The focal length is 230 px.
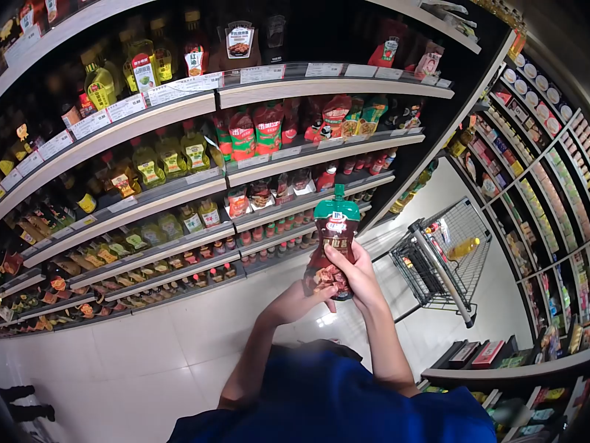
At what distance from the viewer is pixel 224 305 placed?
4.682 feet

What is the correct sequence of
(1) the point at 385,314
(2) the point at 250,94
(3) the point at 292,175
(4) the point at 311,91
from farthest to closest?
(3) the point at 292,175, (4) the point at 311,91, (2) the point at 250,94, (1) the point at 385,314

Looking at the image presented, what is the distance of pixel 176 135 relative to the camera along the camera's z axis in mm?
543

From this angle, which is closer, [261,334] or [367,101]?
[261,334]

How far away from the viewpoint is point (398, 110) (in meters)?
0.766

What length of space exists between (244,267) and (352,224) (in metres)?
1.249

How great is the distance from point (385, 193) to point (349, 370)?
1174mm

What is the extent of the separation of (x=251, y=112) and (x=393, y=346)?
60.6 cm

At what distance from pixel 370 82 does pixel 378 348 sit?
2.046 feet

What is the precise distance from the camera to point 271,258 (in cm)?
157.4

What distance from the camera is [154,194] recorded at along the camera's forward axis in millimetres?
549

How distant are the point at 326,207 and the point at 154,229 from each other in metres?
0.675

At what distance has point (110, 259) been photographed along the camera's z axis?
27.87 inches

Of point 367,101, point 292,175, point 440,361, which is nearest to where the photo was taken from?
point 367,101

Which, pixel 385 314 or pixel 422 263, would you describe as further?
pixel 422 263

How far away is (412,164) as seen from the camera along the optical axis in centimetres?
108.8

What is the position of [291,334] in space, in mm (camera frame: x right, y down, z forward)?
(-27, 875, 1600)

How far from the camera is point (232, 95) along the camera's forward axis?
0.381 meters

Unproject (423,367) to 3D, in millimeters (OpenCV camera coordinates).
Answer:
(1192, 1367, 1536)

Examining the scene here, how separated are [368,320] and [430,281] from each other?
0.913 meters

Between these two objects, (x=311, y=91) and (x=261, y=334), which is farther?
(x=311, y=91)

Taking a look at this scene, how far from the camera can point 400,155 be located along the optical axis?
110.4cm

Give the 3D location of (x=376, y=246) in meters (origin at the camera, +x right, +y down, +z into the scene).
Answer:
(0.729, 0.221, 1.940)
